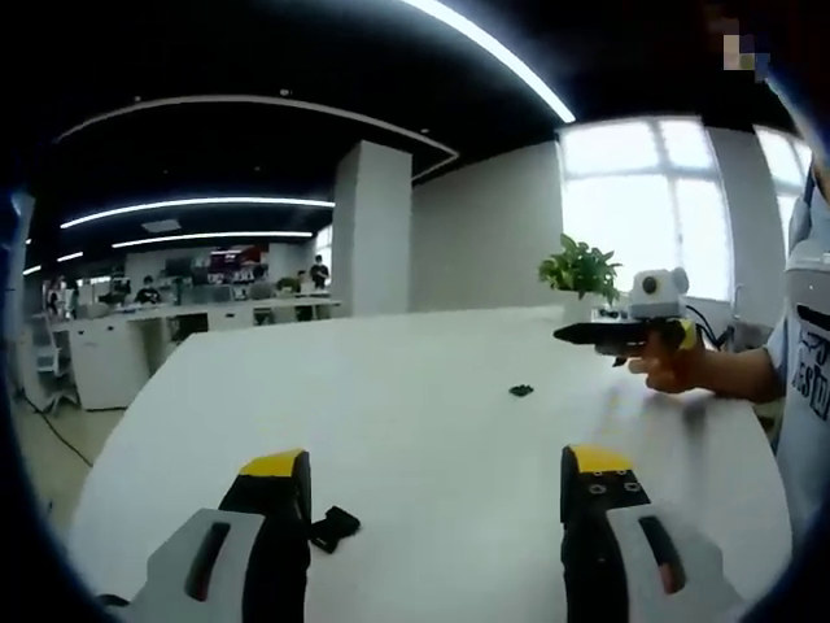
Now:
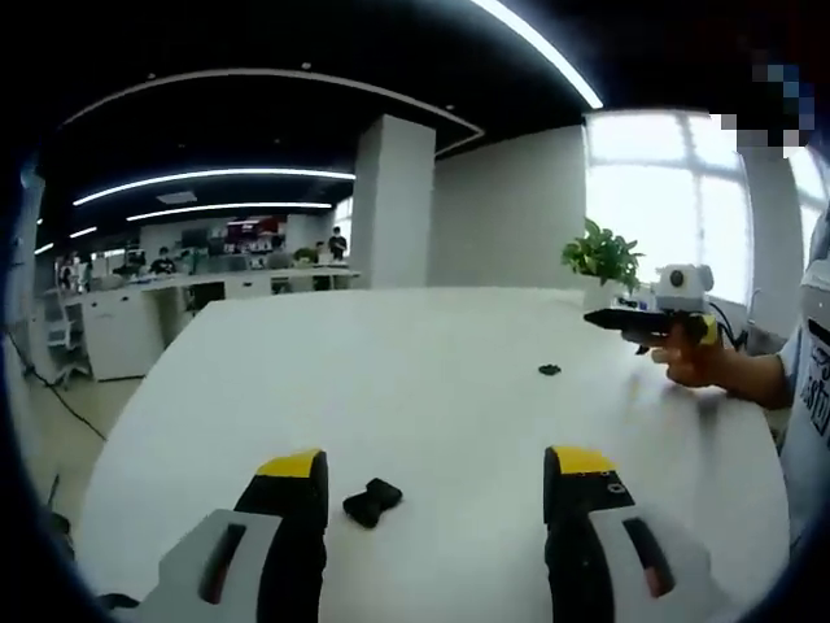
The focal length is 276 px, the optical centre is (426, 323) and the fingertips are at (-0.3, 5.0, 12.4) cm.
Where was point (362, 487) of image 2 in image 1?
[323, 514]
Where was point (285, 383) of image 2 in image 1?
[263, 412]
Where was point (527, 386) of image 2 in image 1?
[499, 408]
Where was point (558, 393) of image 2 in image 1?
[531, 414]
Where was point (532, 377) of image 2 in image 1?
[506, 398]
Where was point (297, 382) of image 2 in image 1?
[274, 411]
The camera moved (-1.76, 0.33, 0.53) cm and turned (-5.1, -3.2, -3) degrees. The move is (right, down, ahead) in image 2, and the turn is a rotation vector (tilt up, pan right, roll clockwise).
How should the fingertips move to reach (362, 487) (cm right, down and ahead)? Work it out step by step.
In image 1: (323, 514)
Lens distortion: too large to triangulate
Depth ≈ 13.5 cm
Right of the camera ≈ -3.7 cm
Down from the camera ≈ 9.4 cm
From the fingertips = (right, down, depth) - fingertips = (-3.7, 9.4, 13.5) - (-0.3, 5.0, 12.4) = (-3.4, 4.4, 1.1) cm
Is that point where the fingertips would close? no
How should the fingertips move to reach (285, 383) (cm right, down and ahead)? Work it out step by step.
In image 1: (263, 412)
Lens distortion: too large to triangulate
Depth ≈ 25.1 cm
Right of the camera ≈ -14.4 cm
Down from the camera ≈ 6.2 cm
From the fingertips = (right, down, depth) - fingertips = (-14.4, 6.2, 25.1) - (-0.3, 5.0, 12.4) = (-14.1, 1.2, 12.7) cm
Is that point where the fingertips would close? no
